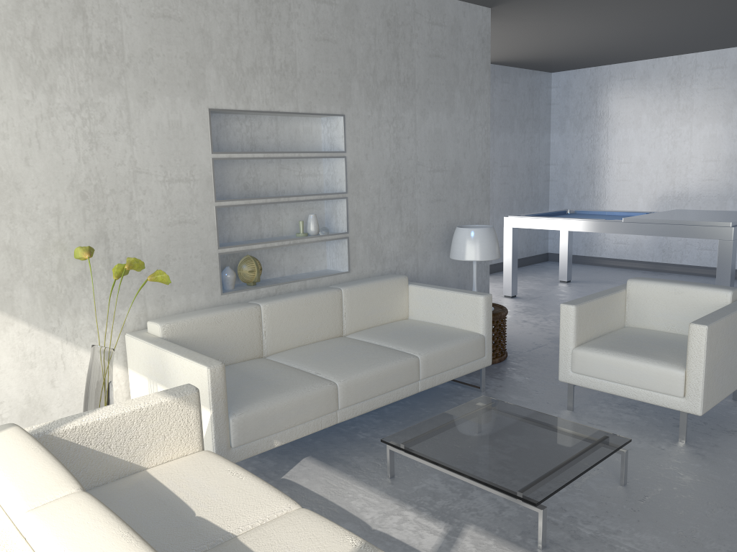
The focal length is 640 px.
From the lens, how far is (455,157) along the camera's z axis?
4686mm

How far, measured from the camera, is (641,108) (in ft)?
24.9

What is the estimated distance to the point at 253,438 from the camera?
8.79 ft

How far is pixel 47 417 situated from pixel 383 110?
263 cm

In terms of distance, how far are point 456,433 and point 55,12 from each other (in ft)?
8.28

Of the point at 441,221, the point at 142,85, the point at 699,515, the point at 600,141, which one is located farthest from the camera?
the point at 600,141

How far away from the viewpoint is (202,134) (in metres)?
3.29

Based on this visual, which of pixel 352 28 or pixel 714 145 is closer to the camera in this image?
pixel 352 28

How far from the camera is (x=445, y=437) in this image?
2.76 m

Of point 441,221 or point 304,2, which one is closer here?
point 304,2

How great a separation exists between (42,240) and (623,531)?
8.74 ft

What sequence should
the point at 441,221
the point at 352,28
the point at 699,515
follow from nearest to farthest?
the point at 699,515 < the point at 352,28 < the point at 441,221

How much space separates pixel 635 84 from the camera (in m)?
7.61

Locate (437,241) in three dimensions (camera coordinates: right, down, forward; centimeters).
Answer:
(51, -25, 465)

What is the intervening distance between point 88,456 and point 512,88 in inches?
276

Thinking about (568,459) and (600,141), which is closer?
(568,459)

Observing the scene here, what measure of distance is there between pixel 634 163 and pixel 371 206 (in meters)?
4.90

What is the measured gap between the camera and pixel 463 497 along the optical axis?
2.62 metres

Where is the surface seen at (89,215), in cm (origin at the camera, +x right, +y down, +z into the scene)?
(-129, -28, 294)

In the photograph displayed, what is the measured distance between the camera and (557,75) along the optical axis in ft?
27.3

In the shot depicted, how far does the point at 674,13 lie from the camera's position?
16.8 feet

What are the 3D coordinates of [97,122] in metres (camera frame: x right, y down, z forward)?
(-1.24, -0.70, 2.93)

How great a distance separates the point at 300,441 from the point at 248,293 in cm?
89
